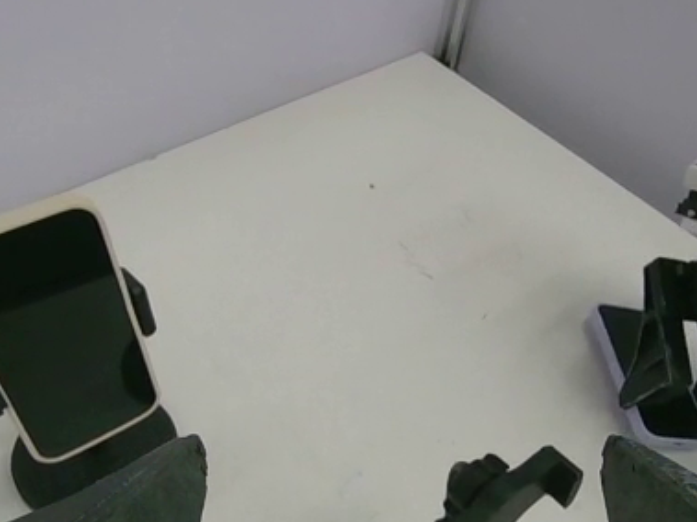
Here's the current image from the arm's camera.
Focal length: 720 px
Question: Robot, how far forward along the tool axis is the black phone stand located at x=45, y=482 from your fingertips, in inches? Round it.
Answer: 7 inches.

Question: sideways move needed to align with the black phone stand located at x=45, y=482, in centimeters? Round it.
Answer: Left by 25 centimeters.

